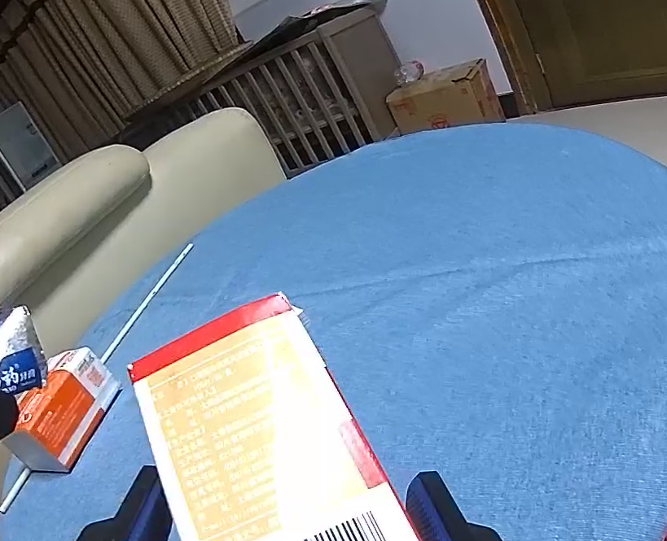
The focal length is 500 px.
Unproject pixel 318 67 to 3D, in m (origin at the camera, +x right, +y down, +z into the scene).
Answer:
(-0.053, -0.930, 2.160)

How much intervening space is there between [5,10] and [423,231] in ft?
14.831

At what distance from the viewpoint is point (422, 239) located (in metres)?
0.531

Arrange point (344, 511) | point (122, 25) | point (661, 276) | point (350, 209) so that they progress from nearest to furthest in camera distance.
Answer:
1. point (344, 511)
2. point (661, 276)
3. point (350, 209)
4. point (122, 25)

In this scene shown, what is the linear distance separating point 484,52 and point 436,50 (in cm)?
26.3

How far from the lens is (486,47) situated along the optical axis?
7.852 feet

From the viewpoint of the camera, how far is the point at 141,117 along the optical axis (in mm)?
2654

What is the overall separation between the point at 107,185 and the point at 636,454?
88.5 cm

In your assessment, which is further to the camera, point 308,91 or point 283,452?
point 308,91

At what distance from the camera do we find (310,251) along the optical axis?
2.067 feet

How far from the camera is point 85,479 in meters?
0.424

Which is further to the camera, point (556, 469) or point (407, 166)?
point (407, 166)

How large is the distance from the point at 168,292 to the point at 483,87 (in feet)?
6.863

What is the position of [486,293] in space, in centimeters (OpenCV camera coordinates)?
(12.7, 1.6, 40.3)

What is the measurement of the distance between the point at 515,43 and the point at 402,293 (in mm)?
2393

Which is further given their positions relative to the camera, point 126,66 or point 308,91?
point 126,66

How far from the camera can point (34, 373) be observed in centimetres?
17.9

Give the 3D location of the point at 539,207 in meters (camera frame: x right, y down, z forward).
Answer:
(0.213, -0.070, 0.486)

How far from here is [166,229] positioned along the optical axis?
0.948 m

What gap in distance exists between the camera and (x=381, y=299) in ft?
1.521

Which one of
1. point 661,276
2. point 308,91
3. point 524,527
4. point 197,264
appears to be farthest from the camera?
point 308,91

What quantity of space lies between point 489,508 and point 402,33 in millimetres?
2721

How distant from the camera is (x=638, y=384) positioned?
0.856 ft
